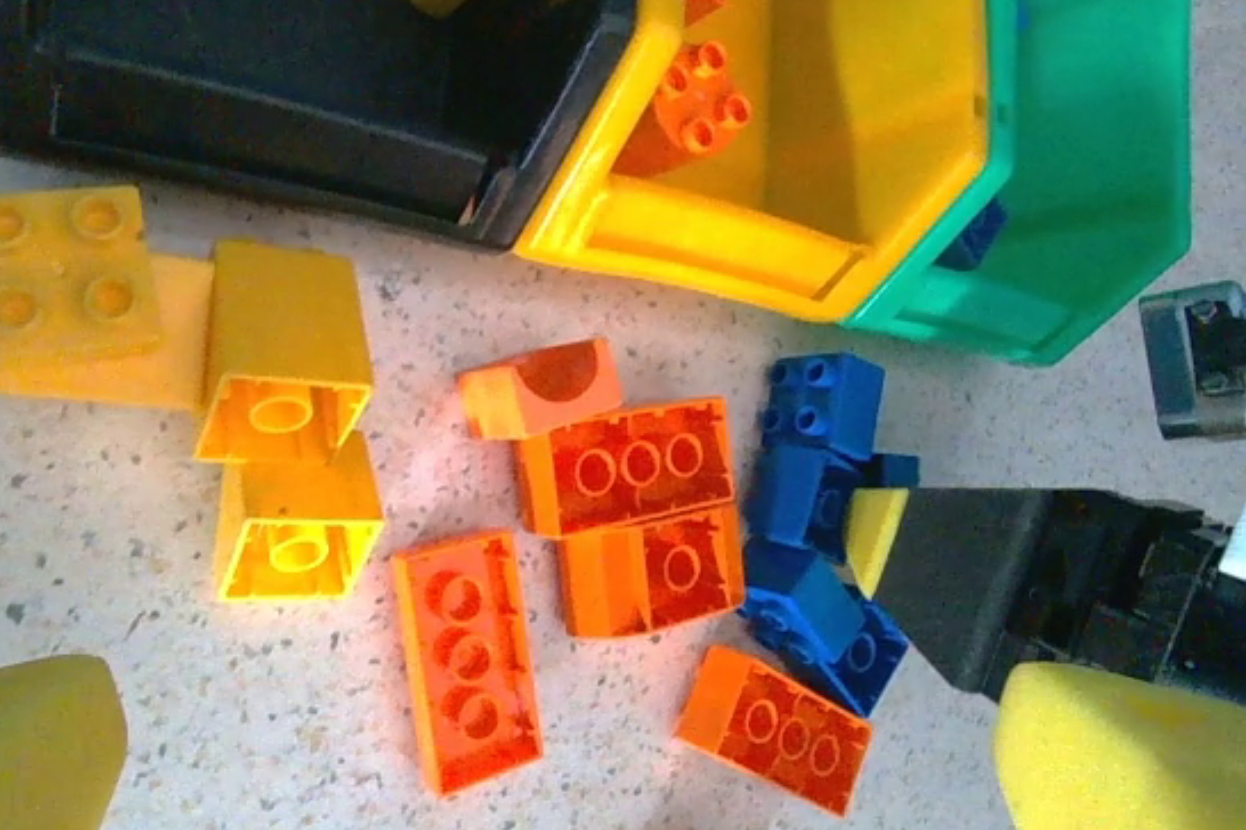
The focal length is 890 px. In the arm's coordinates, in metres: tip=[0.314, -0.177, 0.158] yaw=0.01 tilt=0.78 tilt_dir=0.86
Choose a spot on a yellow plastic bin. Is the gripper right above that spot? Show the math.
Yellow plastic bin: at (850, 26)
Where the gripper would land: (242, 565)
Offset right in the image ≈ 0.175 m
Offset up in the image ≈ 0.161 m
Image right, in the arm's axes = (cos(yaw), sin(yaw)) = (cos(0.01), sin(0.01)) = (1.000, 0.010)
Image up, in the arm's axes = (-sin(yaw), cos(yaw)) = (-0.010, 1.000)
Move = offset right × image right + offset up × image up = 0.175 × (1.000, 0.010) + 0.161 × (-0.010, 1.000) = (0.173, 0.163) m
Goal = tip + move = (0.314, -0.177) + (0.173, 0.163) = (0.487, -0.014) m
Distance to move = √(0.173² + 0.163²) = 0.238 m
Lined up (within 0.02 m)? 0.238 ≥ 0.02, so no
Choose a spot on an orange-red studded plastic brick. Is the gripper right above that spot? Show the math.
Orange-red studded plastic brick: at (468, 666)
Where the gripper would land: (242, 565)
Offset right in the image ≈ 0.061 m
Offset up in the image ≈ -0.032 m
Image right, in the arm's axes = (cos(yaw), sin(yaw)) = (cos(0.01), sin(0.01)) = (1.000, 0.010)
Image up, in the arm's axes = (-sin(yaw), cos(yaw)) = (-0.010, 1.000)
Move = offset right × image right + offset up × image up = 0.061 × (1.000, 0.010) + (-0.032) × (-0.010, 1.000) = (0.061, -0.031) m
Goal = tip + move = (0.314, -0.177) + (0.061, -0.031) = (0.375, -0.208) m
Distance to move = √(0.061² + (-0.031)²) = 0.068 m
Lined up (within 0.02 m)? 0.068 ≥ 0.02, so no
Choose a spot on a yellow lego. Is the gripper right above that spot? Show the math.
Yellow lego: at (286, 379)
Where the gripper would land: (242, 565)
Offset right in the image ≈ -0.001 m
Offset up in the image ≈ 0.041 m
Image right, in the arm's axes = (cos(yaw), sin(yaw)) = (cos(0.01), sin(0.01)) = (1.000, 0.010)
Image up, in the arm's axes = (-sin(yaw), cos(yaw)) = (-0.010, 1.000)
Move = offset right × image right + offset up × image up = -0.001 × (1.000, 0.010) + 0.041 × (-0.010, 1.000) = (-0.001, 0.041) m
Goal = tip + move = (0.314, -0.177) + (-0.001, 0.041) = (0.313, -0.136) m
Distance to move = √((-0.001)² + 0.041²) = 0.041 m
Lined up (within 0.02 m)? 0.041 ≥ 0.02, so no
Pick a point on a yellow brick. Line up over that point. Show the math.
Yellow brick: at (297, 518)
Where the gripper would land: (242, 565)
Offset right in the image ≈ 0.007 m
Offset up in the image ≈ 0.012 m
Image right, in the arm's axes = (cos(yaw), sin(yaw)) = (cos(0.01), sin(0.01)) = (1.000, 0.010)
Image up, in the arm's axes = (-sin(yaw), cos(yaw)) = (-0.010, 1.000)
Move = offset right × image right + offset up × image up = 0.007 × (1.000, 0.010) + 0.012 × (-0.010, 1.000) = (0.007, 0.012) m
Goal = tip + move = (0.314, -0.177) + (0.007, 0.012) = (0.321, -0.165) m
Distance to move = √(0.007² + 0.012²) = 0.014 m
Lined up before moving (within 0.02 m)? 0.014 < 0.02, so yes
